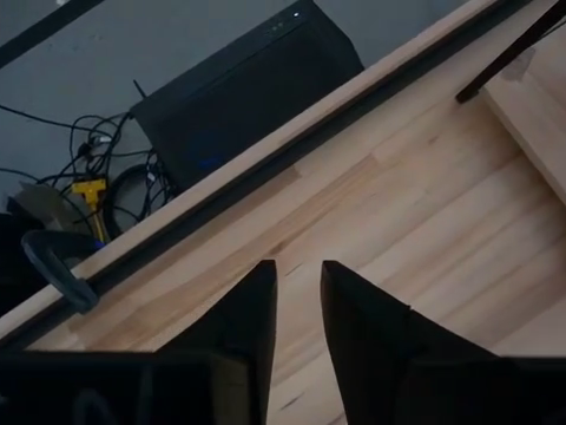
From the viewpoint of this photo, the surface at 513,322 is forty centimetres away.
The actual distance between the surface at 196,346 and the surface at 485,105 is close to forty-six centimetres.
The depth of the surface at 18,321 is thirty-eight centimetres.
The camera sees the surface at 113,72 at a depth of one hundred thirty-five centimetres.
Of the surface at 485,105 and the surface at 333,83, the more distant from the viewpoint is the surface at 333,83.
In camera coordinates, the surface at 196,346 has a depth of six centimetres.
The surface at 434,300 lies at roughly forty centimetres from the camera.
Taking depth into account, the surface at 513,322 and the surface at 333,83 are fifty-eight centimetres apart.
